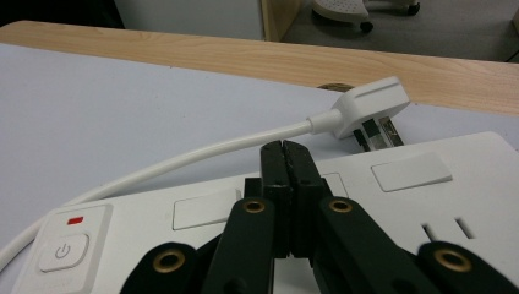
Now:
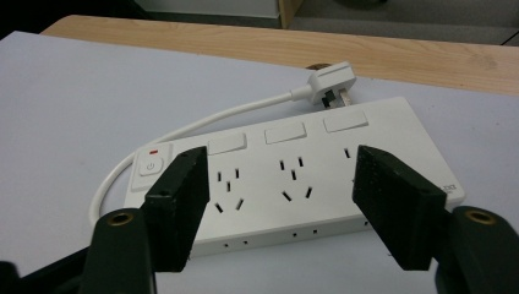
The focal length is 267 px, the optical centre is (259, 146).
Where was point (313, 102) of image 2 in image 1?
[340, 135]
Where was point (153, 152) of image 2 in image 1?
[74, 221]
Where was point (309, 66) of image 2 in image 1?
[320, 86]
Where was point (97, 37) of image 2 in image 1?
[48, 45]
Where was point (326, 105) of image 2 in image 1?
[360, 142]
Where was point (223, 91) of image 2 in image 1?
[204, 116]
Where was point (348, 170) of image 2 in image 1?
hidden
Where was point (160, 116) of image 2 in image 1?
[109, 151]
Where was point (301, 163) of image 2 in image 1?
hidden
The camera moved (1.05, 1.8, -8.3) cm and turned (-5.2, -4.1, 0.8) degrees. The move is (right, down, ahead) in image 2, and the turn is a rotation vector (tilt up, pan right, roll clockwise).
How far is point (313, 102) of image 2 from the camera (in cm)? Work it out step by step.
Match in image 1: (340, 135)
Lens distortion: small
Corrected for the turn = (340, 135) rotated by (5.2, 4.1, -0.8) degrees = (362, 109)
Parallax in x = 362 - 313 = 49 px
Pixels from centre = 362 - 259 = 103 px
Depth = (focal length * move right - pixels from centre * move ahead) / parallax = (267 * 1.05 - 103 * (-8.3)) / 49 = (280.35 - (-854.9)) / 49 = 1135.25 / 49 = 23.2 cm
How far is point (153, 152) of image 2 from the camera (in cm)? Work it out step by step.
Match in image 1: (74, 221)
Lens distortion: small
Corrected for the turn = (74, 221) rotated by (5.2, 4.1, -0.8) degrees = (105, 195)
Parallax in x = 105 - 153 = -48 px
Pixels from centre = 105 - 259 = -154 px
Depth = (focal length * move right - pixels from centre * move ahead) / parallax = (267 * 1.05 - (-154) * (-8.3)) / (-48) = (280.35 - 1278.2) / (-48) = -997.85 / (-48) = 20.8 cm
